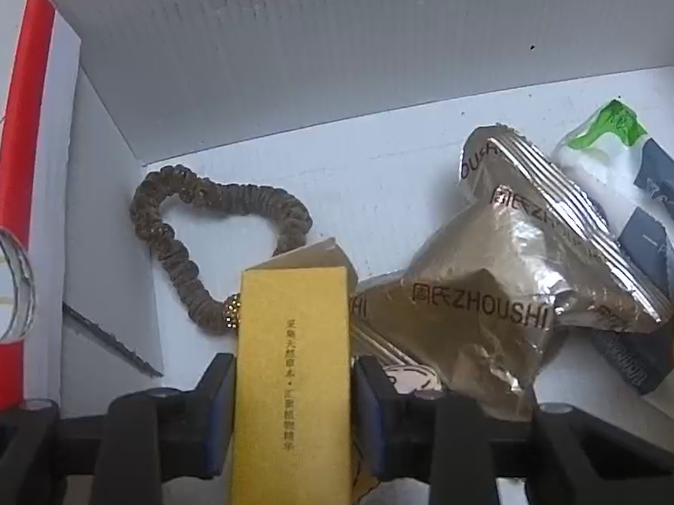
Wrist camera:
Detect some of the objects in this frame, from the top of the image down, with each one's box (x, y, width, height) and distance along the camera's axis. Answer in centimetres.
- gold foil packet: [351, 125, 320, 295]; 16.9 cm
- brown hair tie: [129, 165, 183, 169]; 22.4 cm

